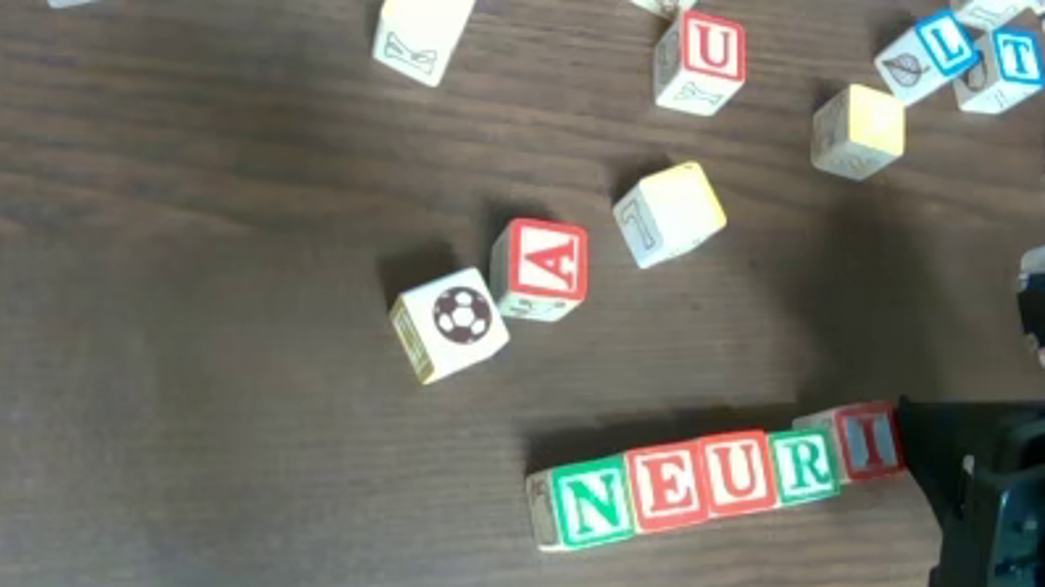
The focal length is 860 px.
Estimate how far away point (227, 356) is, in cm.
30.4
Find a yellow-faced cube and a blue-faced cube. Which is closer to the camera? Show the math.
Yellow-faced cube: at (859, 122), depth ~ 38.5 cm
Blue-faced cube: at (1006, 77), depth ~ 42.5 cm
Depths: 38.5 < 42.5
Answer: yellow-faced cube
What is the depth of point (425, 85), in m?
0.351
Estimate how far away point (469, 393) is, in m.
0.330
